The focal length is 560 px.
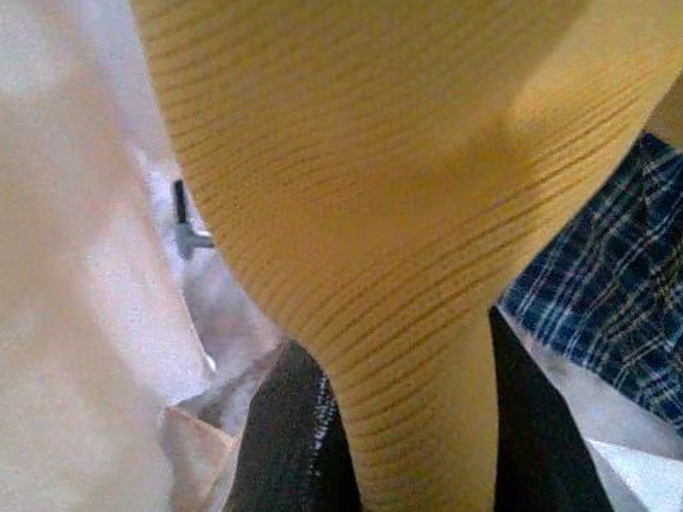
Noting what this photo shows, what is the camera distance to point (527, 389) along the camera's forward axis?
2.78 inches

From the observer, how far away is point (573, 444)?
6.5cm

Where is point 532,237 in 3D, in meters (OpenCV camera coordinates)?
(0.021, -0.002, 0.062)

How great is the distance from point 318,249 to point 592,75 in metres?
0.035

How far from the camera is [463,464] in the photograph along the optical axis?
2.23 inches

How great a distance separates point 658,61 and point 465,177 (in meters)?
0.028

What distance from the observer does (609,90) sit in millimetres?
62

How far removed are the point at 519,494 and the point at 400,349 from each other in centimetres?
2.1

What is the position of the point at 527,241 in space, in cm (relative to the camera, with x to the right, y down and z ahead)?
(2.0, -0.2, 6.1)

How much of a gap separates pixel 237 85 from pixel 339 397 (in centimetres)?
3.5

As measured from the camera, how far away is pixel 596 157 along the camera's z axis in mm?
64

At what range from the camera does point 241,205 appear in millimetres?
63

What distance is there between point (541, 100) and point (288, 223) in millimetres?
30

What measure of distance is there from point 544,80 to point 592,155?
1.0 cm

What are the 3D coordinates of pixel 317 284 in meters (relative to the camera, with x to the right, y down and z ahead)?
(-0.003, 0.003, 0.060)

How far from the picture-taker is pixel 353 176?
59mm

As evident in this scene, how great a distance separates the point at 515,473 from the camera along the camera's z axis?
62 millimetres

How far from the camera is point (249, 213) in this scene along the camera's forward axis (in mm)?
63
